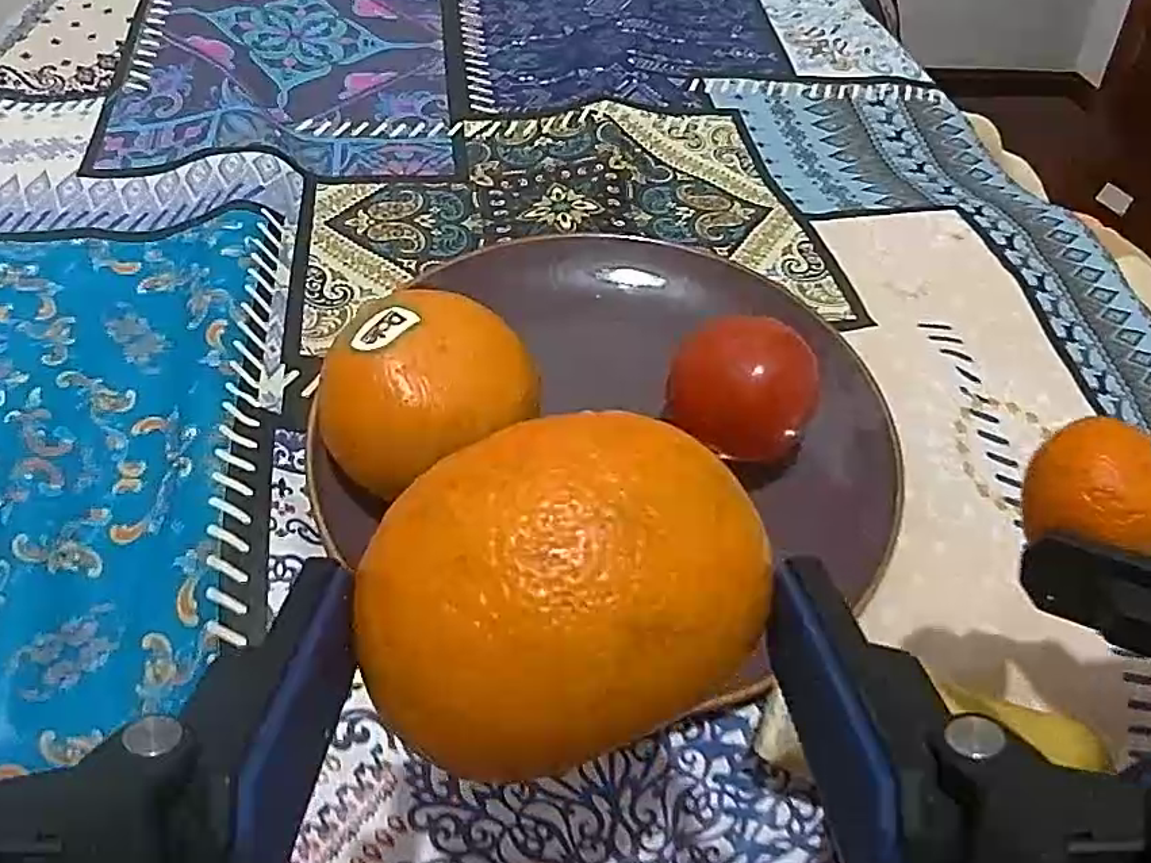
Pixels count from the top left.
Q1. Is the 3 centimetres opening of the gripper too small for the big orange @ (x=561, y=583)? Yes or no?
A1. yes

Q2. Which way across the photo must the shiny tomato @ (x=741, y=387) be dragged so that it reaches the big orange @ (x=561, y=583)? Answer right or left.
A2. left

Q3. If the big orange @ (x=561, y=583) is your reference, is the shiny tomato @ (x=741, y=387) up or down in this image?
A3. up

